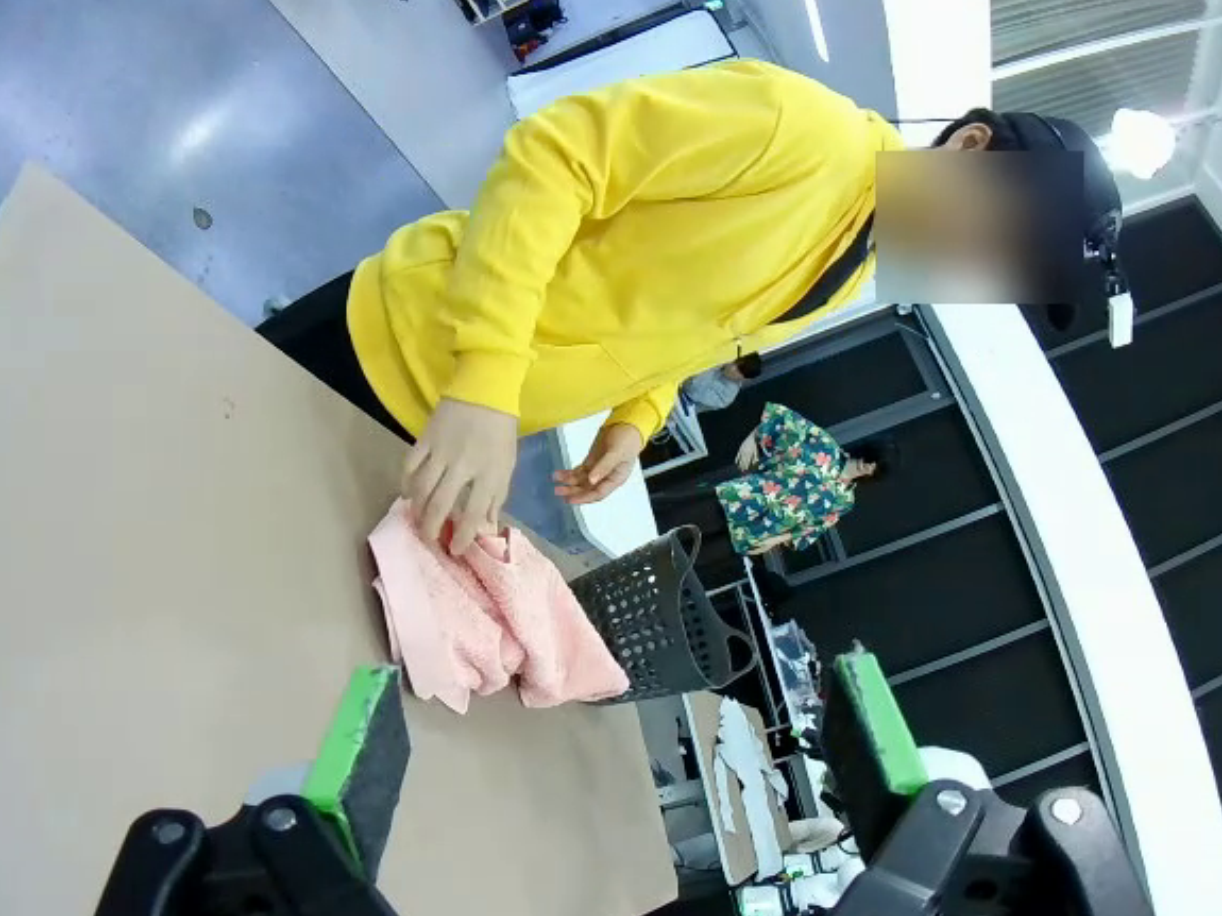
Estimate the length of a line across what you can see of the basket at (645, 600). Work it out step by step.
Actual span ≈ 20.8 cm
Edge pixels: (622, 557), (686, 691)
Span in pixels = √((686 − 622)² + (691 − 557)²) = 148 px
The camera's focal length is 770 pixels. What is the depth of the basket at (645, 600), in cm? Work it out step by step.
Depth = focal length × actual span ÷ span in pixels = 770 × 20.8 ÷ 148 = 108.2 cm
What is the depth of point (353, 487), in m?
0.733
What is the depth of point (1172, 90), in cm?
350.3
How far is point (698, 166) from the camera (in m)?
0.759
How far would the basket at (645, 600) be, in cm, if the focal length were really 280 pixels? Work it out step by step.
Depth = focal length × actual span ÷ span in pixels = 280 × 20.8 ÷ 148 = 39.4 cm
